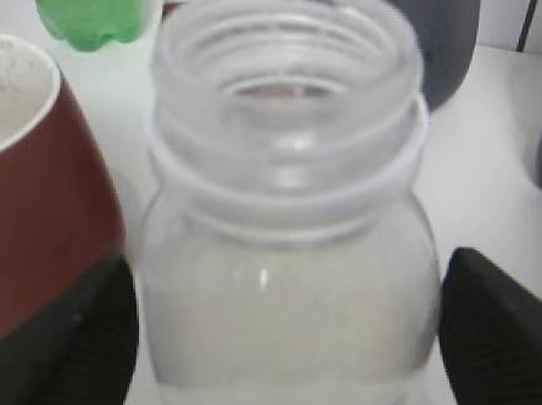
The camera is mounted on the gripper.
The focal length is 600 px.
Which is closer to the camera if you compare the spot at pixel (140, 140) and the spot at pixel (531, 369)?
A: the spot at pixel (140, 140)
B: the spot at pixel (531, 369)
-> B
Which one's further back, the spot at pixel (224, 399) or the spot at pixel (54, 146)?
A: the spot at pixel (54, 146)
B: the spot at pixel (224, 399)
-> A
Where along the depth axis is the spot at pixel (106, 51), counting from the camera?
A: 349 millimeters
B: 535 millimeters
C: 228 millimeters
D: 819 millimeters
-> A
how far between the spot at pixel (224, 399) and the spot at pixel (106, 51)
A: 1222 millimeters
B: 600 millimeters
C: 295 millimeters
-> C
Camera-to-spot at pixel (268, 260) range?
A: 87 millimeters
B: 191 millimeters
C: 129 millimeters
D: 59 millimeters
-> A
